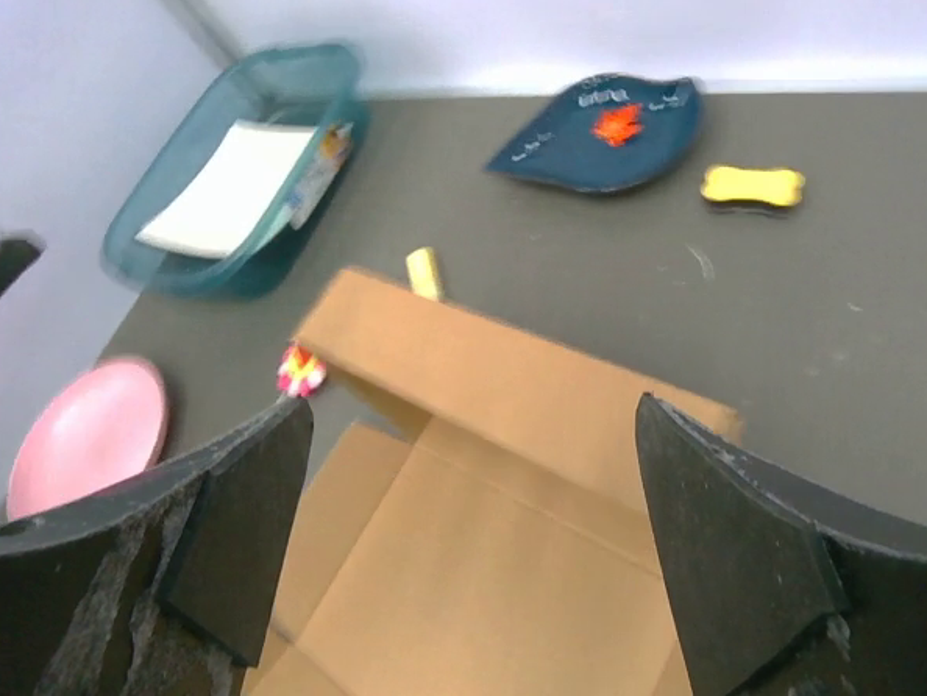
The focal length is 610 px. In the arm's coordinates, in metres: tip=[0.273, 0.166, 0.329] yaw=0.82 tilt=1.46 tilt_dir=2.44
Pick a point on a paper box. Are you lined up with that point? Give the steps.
Paper box: pixel (473, 556)
Where the gripper would land if lowered straight down: (655, 606)
Gap right in the image: about -0.129 m
Gap up in the image: about 0.043 m
Image right, in the arm's axes = (cos(yaw), sin(yaw)) = (cos(0.82), sin(0.82)) = (0.682, 0.731)
Image up, in the arm's axes = (-sin(yaw), cos(yaw)) = (-0.731, 0.682)
Move = gap right * image right + gap up * image up = -0.129 * (0.682, 0.731) + 0.043 * (-0.731, 0.682) = (-0.119, -0.065) m
New position = tip + move = (0.273, 0.166) + (-0.119, -0.065) = (0.154, 0.101) m
Length of the move = sqrt((-0.119)^2 + (-0.065)^2) = 0.136 m
Lined up (within 0.02 m)? 0.136 >= 0.02, so no
